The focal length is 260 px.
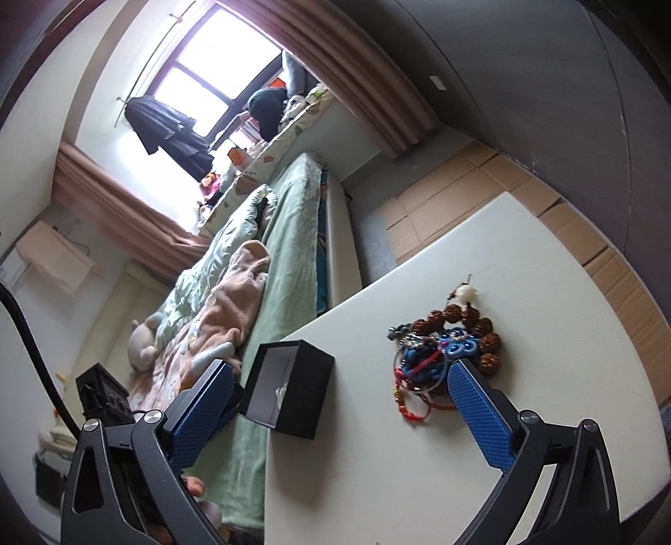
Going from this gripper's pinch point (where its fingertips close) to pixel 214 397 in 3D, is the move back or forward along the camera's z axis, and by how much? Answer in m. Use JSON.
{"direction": "back", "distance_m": 0.043}

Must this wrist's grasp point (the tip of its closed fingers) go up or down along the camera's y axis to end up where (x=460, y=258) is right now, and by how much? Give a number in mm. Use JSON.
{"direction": "up", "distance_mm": 70}

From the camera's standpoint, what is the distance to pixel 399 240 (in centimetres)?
109.8

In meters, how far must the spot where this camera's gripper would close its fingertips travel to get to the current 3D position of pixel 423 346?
0.111

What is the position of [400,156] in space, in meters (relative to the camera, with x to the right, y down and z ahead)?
(0.402, -0.870, 1.508)

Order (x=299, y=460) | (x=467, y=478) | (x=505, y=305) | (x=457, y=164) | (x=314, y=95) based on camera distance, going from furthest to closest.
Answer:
(x=314, y=95)
(x=457, y=164)
(x=299, y=460)
(x=505, y=305)
(x=467, y=478)

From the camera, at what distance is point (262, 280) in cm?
64.1

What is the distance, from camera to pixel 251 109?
154.2 centimetres

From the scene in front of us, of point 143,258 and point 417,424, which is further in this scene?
point 143,258

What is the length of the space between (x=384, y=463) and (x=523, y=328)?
0.176 meters

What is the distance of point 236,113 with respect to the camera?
202.1cm

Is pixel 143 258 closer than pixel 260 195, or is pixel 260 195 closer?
pixel 260 195

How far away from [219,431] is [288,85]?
206.2 cm

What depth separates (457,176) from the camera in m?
1.024

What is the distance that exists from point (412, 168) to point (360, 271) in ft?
2.325

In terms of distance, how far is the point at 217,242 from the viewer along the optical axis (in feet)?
3.404

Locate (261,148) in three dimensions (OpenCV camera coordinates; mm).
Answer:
(-618, -1114, 1770)

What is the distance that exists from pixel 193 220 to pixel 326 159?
1328mm

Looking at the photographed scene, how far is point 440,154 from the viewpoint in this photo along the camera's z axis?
1214mm

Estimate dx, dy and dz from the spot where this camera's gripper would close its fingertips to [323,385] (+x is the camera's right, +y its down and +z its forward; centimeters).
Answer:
(-2.2, 8.5, 17.9)

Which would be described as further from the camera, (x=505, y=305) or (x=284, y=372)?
(x=284, y=372)

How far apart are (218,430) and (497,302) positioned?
540mm

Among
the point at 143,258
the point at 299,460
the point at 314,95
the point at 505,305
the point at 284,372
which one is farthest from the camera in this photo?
the point at 143,258

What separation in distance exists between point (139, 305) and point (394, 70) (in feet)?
9.001

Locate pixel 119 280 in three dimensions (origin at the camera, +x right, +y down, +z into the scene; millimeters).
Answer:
(-2113, -80, 1813)

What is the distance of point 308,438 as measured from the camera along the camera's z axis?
0.894ft

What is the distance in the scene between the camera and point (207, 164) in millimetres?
1916
